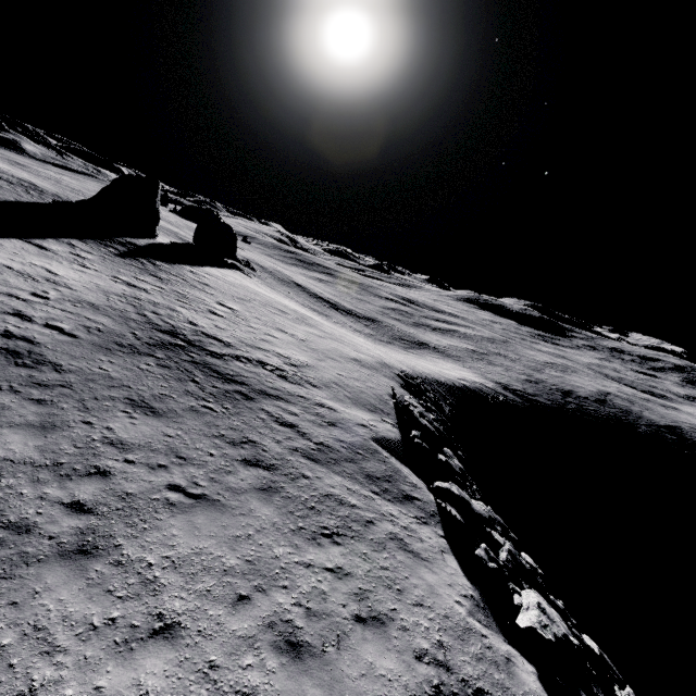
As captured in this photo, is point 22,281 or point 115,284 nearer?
point 22,281

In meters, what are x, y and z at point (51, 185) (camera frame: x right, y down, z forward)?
(-35.74, -19.61, 41.97)

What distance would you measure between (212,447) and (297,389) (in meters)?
6.46

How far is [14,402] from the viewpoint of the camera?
9258mm

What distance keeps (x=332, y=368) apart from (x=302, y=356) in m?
1.98

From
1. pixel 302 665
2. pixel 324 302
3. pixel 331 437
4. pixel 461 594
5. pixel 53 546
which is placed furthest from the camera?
pixel 324 302

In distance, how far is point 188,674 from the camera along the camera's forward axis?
5.35 meters

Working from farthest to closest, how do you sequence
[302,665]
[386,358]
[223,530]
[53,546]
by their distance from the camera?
[386,358], [223,530], [53,546], [302,665]

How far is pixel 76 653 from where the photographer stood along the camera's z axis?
5.14m

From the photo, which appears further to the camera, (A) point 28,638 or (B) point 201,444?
(B) point 201,444

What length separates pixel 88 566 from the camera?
6.30 m

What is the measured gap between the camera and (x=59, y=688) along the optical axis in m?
4.74

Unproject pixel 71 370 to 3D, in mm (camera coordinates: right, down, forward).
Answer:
(-9090, 732, 11430)

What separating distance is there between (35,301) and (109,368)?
19.7 ft

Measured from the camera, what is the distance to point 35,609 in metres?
5.46

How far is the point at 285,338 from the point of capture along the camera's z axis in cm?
2378

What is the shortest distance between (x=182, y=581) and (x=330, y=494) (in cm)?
461

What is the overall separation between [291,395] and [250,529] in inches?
313

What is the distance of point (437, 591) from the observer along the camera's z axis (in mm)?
8461

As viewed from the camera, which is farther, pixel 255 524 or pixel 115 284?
pixel 115 284

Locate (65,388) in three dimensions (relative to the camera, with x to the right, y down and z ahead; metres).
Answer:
(-8.53, 1.23, 10.52)

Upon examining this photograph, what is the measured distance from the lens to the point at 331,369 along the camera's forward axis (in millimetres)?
21500

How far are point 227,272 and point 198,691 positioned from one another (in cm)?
4402
